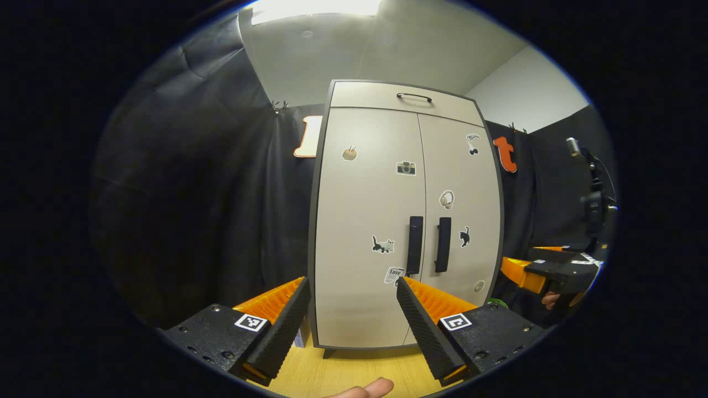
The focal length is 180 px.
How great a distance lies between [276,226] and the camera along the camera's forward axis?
0.837 metres

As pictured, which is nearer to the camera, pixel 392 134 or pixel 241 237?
pixel 392 134

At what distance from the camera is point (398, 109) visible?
0.435 m

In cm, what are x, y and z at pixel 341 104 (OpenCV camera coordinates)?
(-3.7, -31.5, 43.5)

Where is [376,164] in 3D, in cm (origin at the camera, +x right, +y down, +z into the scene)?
(5.3, -9.9, 40.3)

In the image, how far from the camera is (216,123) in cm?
42.9

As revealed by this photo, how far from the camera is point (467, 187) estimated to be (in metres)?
0.391

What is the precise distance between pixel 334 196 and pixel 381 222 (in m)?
0.123

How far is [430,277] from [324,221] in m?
0.294

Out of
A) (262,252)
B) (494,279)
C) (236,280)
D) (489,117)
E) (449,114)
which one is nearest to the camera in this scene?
(494,279)

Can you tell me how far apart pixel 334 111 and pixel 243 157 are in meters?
0.508

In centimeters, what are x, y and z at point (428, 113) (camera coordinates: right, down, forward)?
(22.1, -29.7, 43.1)

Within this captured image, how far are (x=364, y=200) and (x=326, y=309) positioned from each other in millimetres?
318

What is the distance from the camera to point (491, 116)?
1.469 meters

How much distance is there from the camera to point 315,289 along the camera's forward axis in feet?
1.198

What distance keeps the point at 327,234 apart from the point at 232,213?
1.689 ft

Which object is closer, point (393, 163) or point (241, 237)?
point (393, 163)

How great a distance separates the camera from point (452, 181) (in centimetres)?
39.4

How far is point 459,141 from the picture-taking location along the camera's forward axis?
411 millimetres

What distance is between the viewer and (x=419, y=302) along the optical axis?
0.313 feet

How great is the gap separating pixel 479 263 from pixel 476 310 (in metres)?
0.422

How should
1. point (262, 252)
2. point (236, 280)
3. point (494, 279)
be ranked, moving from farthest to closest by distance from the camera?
1. point (262, 252)
2. point (236, 280)
3. point (494, 279)

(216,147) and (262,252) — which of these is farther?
(262,252)
